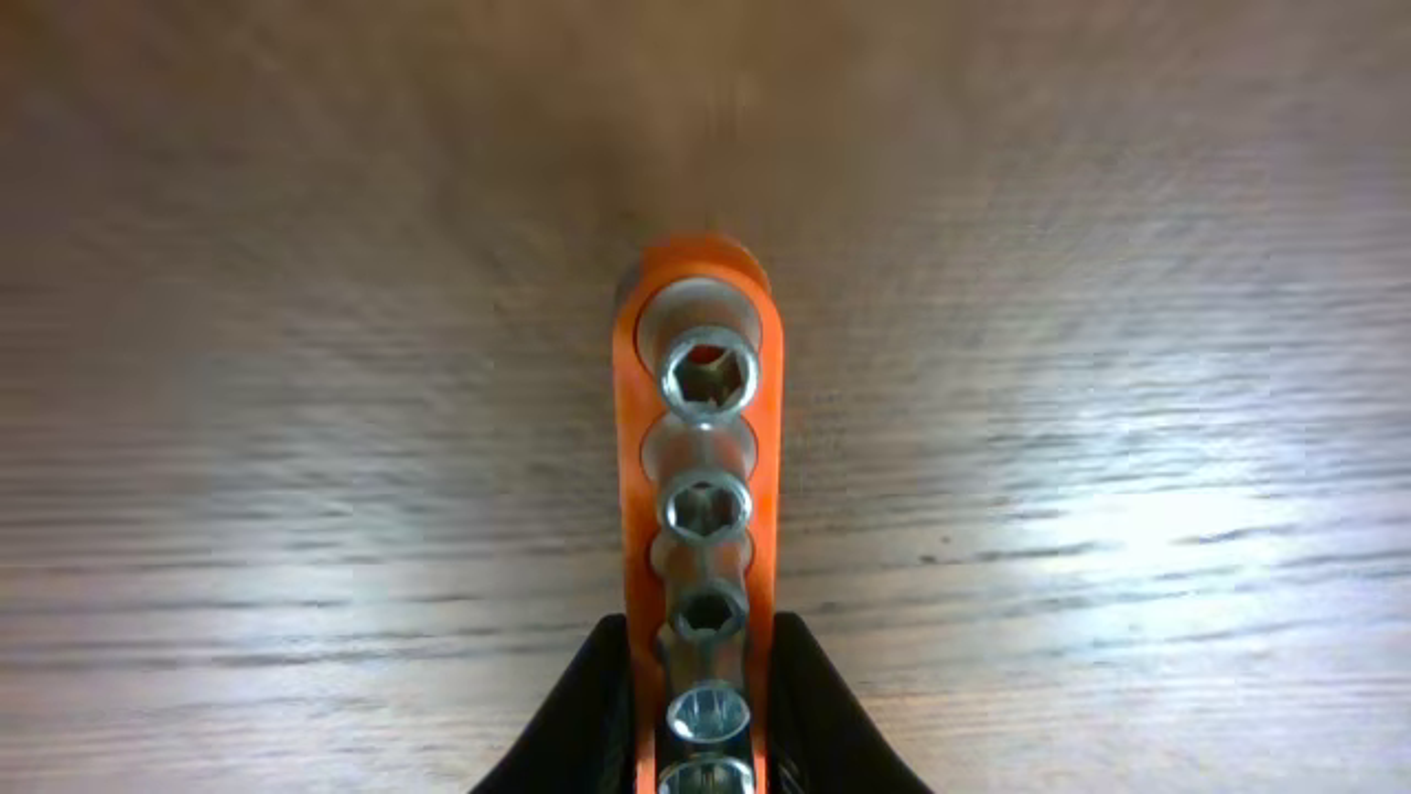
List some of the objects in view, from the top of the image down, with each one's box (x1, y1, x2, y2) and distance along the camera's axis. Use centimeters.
1. silver metal socket: [637, 278, 763, 426]; 6.6 cm
2. silver metal socket: [657, 470, 754, 547]; 7.1 cm
3. silver metal socket: [668, 580, 750, 646]; 7.4 cm
4. silver metal socket: [666, 682, 752, 745]; 7.5 cm

